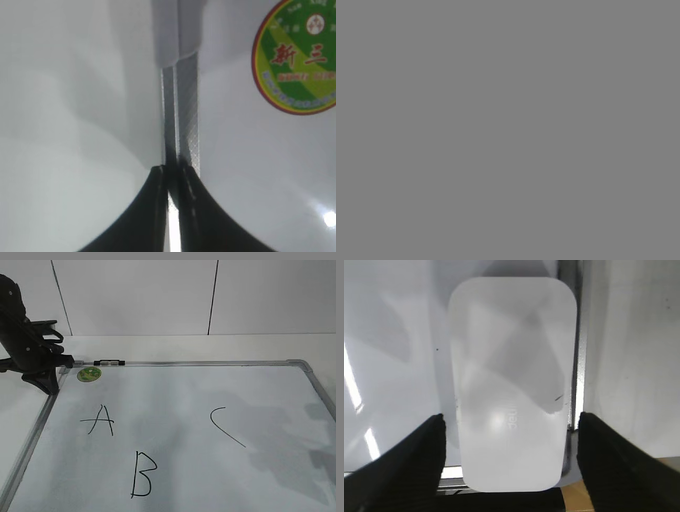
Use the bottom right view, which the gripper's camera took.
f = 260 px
State the distance between the gripper fingertips and the eraser seen at (512, 383). Answer in centimeters.
=> 3.2
